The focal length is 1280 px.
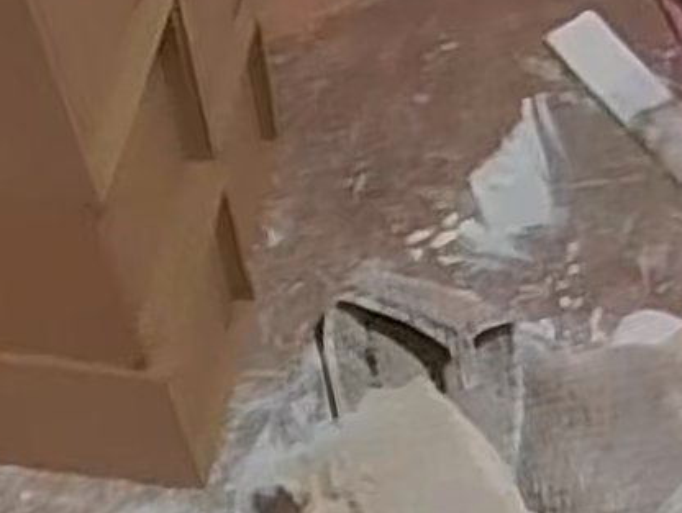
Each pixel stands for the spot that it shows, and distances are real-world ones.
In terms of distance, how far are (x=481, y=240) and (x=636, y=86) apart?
0.140 metres

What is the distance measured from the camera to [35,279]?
19.87 inches

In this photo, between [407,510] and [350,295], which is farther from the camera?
[350,295]

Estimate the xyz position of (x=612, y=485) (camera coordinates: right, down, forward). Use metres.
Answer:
(0.123, 0.104, 0.570)

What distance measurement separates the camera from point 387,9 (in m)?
0.800

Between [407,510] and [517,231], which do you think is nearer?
[407,510]

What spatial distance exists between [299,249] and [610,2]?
25.6 centimetres

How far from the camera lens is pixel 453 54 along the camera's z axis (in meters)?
0.776

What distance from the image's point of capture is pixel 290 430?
64.2 cm

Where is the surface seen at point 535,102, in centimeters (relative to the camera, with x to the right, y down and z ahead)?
(11.4, -9.0, 75.0)

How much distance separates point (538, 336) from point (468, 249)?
0.067m

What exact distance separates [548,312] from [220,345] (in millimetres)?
172

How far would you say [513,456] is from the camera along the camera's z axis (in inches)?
23.64

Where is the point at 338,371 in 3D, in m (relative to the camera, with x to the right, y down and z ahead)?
(-0.001, 0.058, 0.651)

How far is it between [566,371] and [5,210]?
26.9cm

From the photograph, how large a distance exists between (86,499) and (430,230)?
231 millimetres

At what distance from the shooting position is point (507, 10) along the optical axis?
79.2 centimetres

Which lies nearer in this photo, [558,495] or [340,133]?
[558,495]

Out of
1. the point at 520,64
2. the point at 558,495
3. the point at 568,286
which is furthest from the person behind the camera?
the point at 520,64

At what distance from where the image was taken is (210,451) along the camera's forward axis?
24.97 inches

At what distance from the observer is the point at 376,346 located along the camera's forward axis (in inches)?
25.21

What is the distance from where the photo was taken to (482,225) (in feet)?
2.310

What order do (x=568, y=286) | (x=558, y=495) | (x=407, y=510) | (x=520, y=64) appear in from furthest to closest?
(x=520, y=64) → (x=568, y=286) → (x=558, y=495) → (x=407, y=510)
